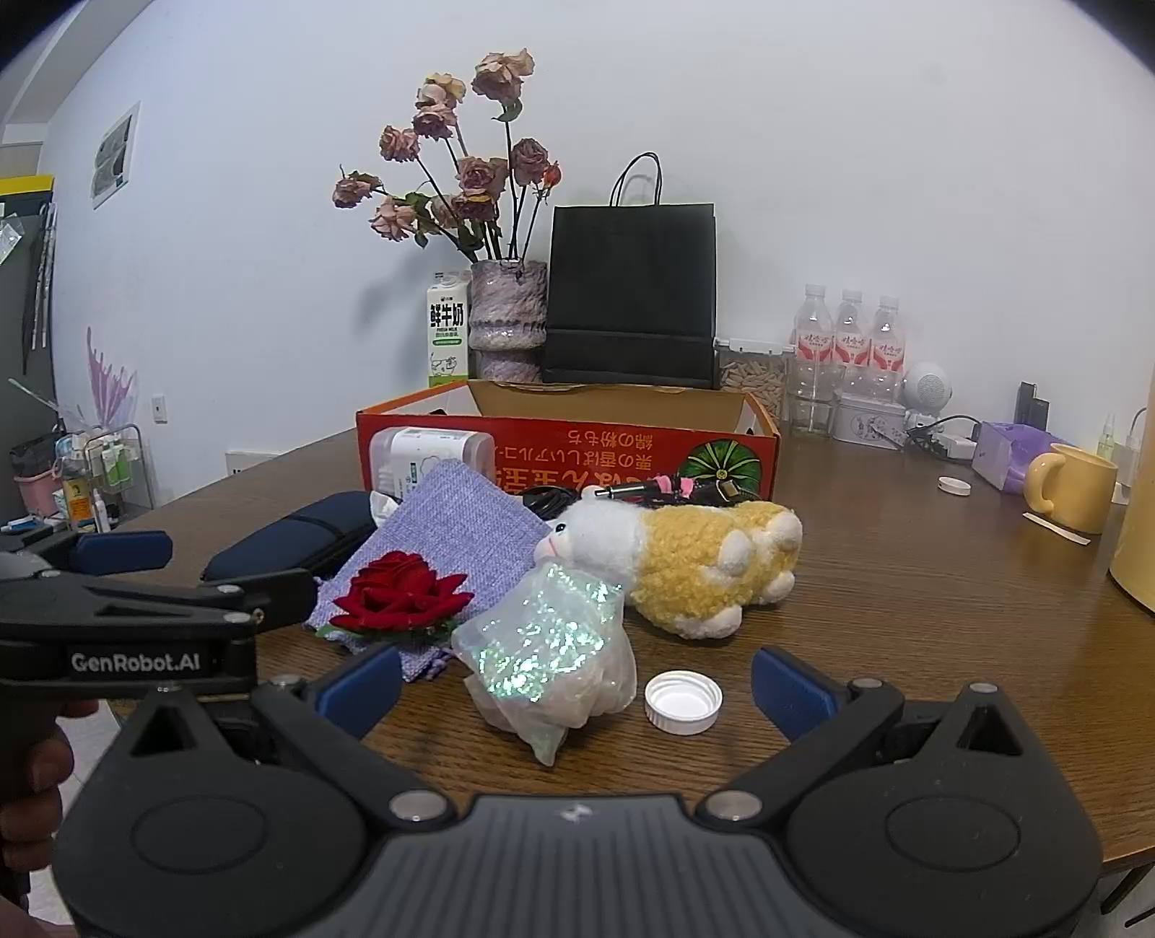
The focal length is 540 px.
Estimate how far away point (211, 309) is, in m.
1.13
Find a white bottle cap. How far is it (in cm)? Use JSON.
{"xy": [683, 700], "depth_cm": 20.1}
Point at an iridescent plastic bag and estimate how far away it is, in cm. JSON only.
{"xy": [551, 661], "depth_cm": 16.2}
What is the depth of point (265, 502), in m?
0.43
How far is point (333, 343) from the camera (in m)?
1.05
